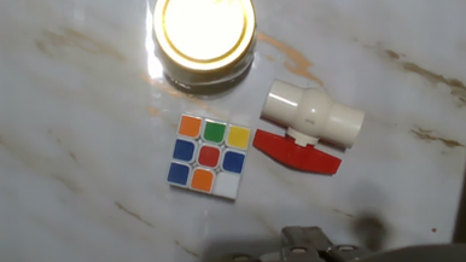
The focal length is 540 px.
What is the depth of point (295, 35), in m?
0.462
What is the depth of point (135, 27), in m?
0.460
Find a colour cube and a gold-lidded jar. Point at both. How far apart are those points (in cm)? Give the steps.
Colour cube: pixel (210, 141), depth ≈ 40.5 cm
Gold-lidded jar: pixel (205, 10), depth ≈ 37.4 cm
Gap in the image plane ≈ 9.2 cm
Depth gap = 40.5 - 37.4 = 3.1 cm
Distance = √(gap in the image plane² + depth gap²) = √(9.2² + 3.1²) = 9.7 cm
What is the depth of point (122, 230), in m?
0.456
